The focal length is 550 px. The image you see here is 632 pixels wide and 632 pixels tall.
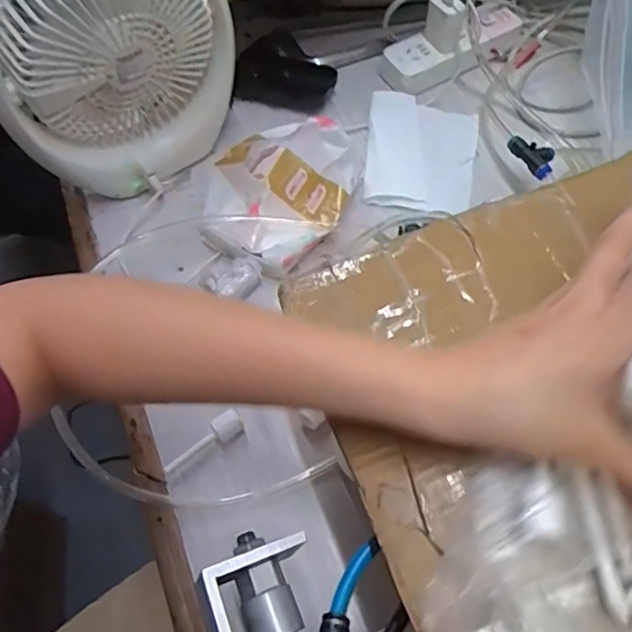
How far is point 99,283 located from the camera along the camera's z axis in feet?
0.90

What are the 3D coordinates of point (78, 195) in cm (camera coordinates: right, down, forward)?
(-23.1, -11.7, 53.4)

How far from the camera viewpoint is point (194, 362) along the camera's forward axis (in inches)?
10.35

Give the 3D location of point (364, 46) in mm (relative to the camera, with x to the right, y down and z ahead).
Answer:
(56, -312, 636)

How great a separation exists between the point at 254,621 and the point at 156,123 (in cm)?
42.7

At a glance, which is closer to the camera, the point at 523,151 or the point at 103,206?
the point at 523,151

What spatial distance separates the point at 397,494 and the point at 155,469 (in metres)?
0.20

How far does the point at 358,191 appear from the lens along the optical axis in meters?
0.53

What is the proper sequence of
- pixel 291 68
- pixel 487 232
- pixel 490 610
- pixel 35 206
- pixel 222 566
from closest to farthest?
pixel 490 610, pixel 222 566, pixel 487 232, pixel 291 68, pixel 35 206

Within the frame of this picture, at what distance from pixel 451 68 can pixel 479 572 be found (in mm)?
523

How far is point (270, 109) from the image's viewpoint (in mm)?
584

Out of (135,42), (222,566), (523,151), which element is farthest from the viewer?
(523,151)

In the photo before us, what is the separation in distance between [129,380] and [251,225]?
223 mm

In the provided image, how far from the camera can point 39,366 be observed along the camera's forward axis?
0.27 metres

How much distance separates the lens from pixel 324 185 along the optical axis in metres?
0.49

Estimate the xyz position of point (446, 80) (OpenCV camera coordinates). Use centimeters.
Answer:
(14.1, -25.5, 59.6)

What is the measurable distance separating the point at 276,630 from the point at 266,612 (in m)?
0.01

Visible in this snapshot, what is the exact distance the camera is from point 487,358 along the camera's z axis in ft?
0.84

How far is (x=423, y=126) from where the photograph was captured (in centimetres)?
57.3

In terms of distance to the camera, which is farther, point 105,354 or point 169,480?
point 169,480

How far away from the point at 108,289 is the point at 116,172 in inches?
11.08

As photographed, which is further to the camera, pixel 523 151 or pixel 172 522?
pixel 523 151

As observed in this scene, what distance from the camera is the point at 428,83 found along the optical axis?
0.59 metres
